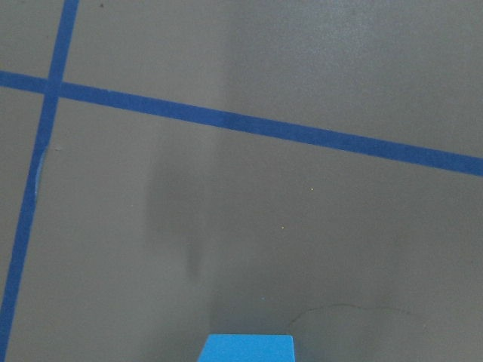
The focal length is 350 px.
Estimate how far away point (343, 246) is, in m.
0.206
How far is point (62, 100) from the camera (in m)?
0.223
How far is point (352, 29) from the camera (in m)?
0.205
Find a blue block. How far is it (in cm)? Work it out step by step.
Pixel: (222, 347)
Edges: (204, 348), (293, 348)
Span in the image = 293 - 204 = 89 px
Physical span: about 4.9 cm
Distance from the camera = focal length * physical span / span in the image = 350 * 4.9 / 89 = 19.3 cm
